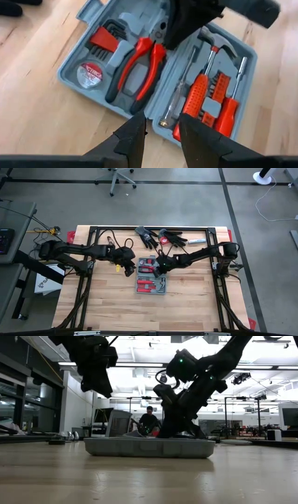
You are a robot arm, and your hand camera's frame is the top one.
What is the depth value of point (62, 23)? approximately 23.8 cm
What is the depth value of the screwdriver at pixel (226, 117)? approximately 25.0 cm
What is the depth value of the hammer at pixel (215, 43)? approximately 28.1 cm
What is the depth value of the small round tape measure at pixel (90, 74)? approximately 21.7 cm
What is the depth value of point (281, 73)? approximately 33.7 cm
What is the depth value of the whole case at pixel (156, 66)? approximately 23.8 cm
